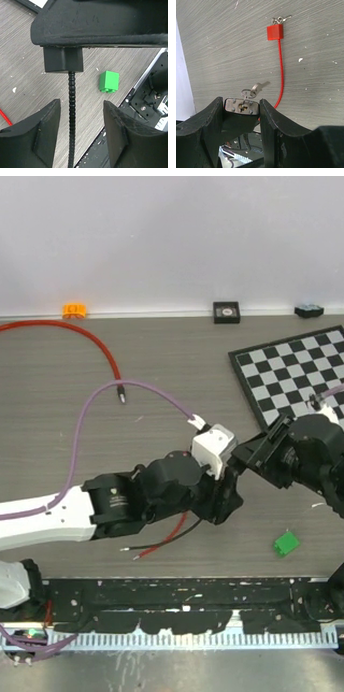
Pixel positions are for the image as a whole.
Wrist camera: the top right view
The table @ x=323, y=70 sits 11.9 inches from the camera.
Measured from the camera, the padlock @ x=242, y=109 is 5.5 inches away.
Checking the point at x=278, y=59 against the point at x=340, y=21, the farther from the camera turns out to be the point at x=278, y=59.
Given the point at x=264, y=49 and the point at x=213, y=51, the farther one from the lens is the point at x=213, y=51.
